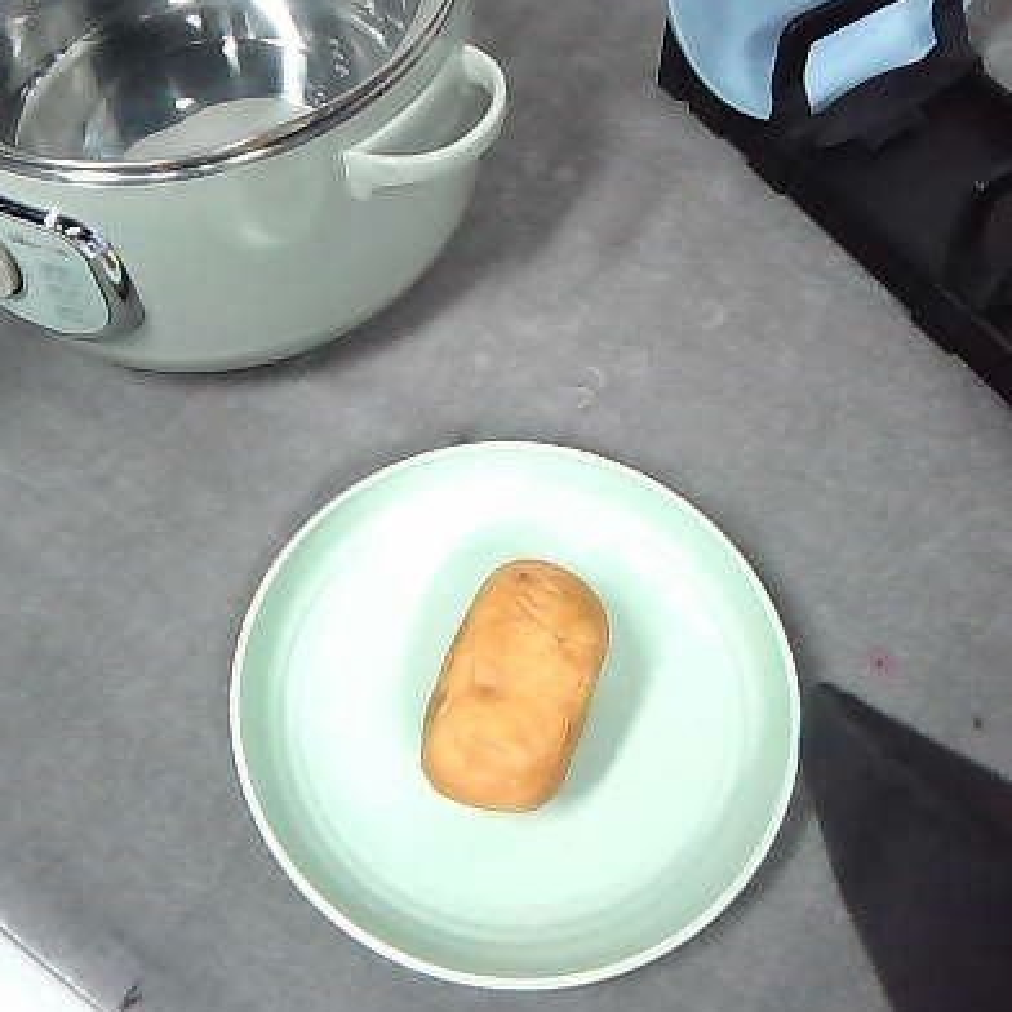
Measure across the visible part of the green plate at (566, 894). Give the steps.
Real size ≈ 19.6 cm
Edge pixels: (513, 445), (513, 987)
Size in pixels = 987 - 445 = 542 px
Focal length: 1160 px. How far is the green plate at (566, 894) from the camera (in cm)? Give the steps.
Depth = focal length × real size / size in pixels = 1160 × 19.6 / 542 = 41.9 cm
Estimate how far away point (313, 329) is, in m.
0.490
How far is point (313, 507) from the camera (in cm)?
48.9
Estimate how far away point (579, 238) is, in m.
0.551
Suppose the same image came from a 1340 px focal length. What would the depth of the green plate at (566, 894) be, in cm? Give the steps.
Depth = focal length × real size / size in pixels = 1340 × 19.6 / 542 = 48.5 cm
